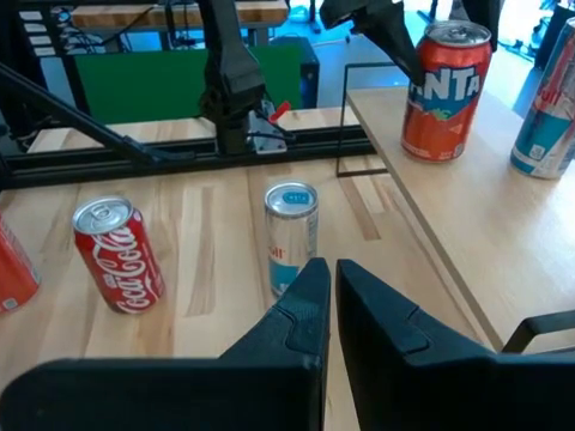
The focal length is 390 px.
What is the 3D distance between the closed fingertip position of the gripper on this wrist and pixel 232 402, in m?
0.08

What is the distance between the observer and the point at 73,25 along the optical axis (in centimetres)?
153.6

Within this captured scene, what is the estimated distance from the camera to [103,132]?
22.77 inches

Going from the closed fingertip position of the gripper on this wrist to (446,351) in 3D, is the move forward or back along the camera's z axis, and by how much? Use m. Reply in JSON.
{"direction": "back", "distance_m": 0.050}

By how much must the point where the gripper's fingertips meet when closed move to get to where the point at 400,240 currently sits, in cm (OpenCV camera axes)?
(13.5, 1.5, 40.3)

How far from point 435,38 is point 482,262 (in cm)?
19.1

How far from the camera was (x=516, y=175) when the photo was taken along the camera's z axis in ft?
1.22

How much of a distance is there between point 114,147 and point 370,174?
1.305 feet

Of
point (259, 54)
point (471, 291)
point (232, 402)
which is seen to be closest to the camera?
point (232, 402)

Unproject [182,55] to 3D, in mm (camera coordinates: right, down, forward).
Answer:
(-397, -609, 1492)

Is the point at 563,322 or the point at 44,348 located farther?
the point at 44,348

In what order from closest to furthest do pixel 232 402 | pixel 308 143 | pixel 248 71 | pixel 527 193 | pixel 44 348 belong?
pixel 232 402 → pixel 527 193 → pixel 44 348 → pixel 248 71 → pixel 308 143

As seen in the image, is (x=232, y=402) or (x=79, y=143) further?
(x=79, y=143)

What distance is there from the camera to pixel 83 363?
35mm

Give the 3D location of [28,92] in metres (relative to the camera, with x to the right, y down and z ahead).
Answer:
(-0.343, -0.163, 0.525)

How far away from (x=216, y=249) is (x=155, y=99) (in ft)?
4.16

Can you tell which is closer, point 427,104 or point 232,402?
point 232,402

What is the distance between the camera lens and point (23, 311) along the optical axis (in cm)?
44.1

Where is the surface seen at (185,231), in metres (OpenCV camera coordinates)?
(-0.138, 0.022, 0.534)

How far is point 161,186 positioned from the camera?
61.4 cm

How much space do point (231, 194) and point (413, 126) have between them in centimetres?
30.5

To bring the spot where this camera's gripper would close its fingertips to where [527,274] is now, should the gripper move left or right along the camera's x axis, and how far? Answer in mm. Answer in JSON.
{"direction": "right", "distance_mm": 161}

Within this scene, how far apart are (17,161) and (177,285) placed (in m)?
0.39

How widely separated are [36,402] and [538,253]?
0.34 m

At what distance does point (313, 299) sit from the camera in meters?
0.08

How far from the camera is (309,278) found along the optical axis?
0.09 metres

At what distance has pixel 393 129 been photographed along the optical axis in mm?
446
